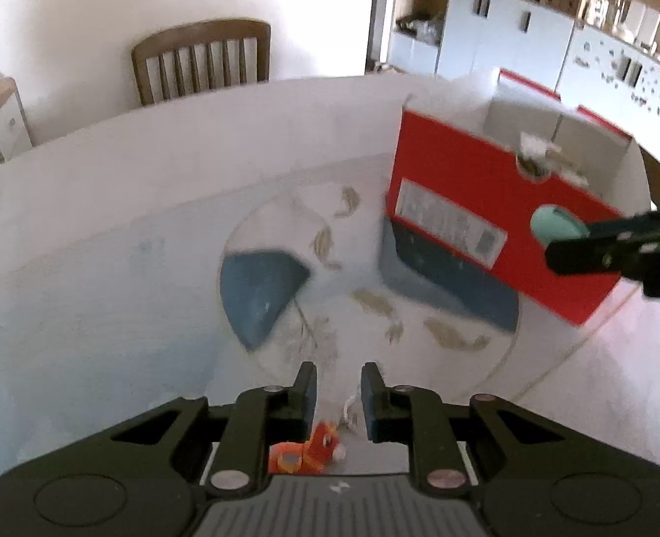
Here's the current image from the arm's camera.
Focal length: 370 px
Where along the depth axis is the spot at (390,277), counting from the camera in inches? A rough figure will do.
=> 11 in.
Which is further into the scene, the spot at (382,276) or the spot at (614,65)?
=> The spot at (614,65).
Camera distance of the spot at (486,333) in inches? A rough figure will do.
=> 10 in.
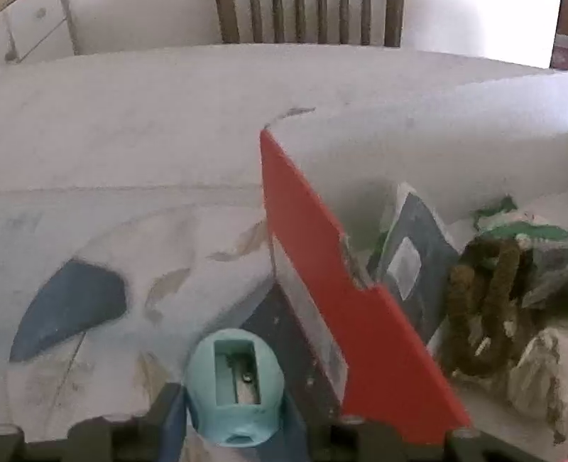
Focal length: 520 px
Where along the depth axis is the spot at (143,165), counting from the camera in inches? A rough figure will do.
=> 18 in.
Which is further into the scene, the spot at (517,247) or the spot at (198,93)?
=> The spot at (198,93).
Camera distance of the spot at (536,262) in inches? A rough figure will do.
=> 10 in.
